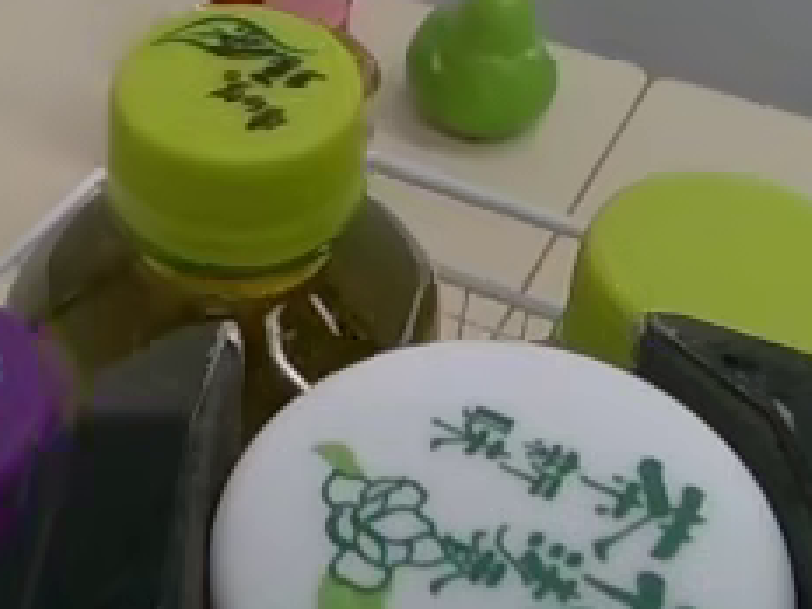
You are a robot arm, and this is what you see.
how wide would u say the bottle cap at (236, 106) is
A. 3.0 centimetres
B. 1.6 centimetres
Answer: A
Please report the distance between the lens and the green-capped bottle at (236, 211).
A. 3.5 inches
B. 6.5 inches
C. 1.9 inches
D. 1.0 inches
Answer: B
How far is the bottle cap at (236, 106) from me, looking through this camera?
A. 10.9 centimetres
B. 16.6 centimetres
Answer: B
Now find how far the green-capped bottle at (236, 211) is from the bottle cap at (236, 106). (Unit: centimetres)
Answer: 1.3 centimetres
